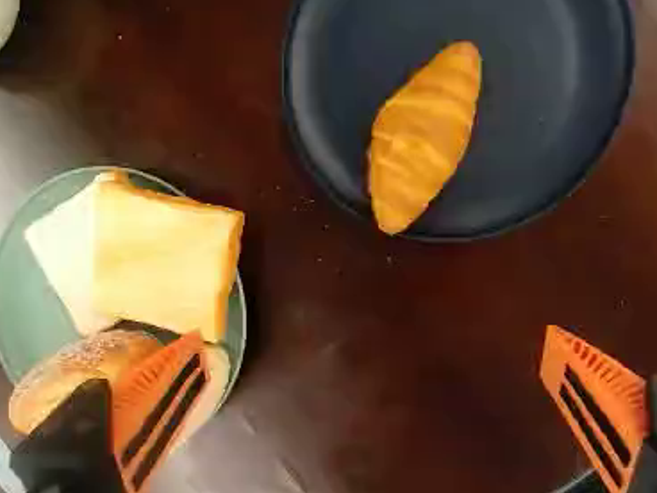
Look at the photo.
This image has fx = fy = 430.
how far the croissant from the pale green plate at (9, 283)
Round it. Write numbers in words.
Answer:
forty centimetres
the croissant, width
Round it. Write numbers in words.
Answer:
seven centimetres
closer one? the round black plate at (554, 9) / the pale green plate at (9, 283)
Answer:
the round black plate
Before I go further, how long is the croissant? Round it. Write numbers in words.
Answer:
fourteen centimetres
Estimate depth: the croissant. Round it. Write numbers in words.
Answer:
twenty-nine centimetres
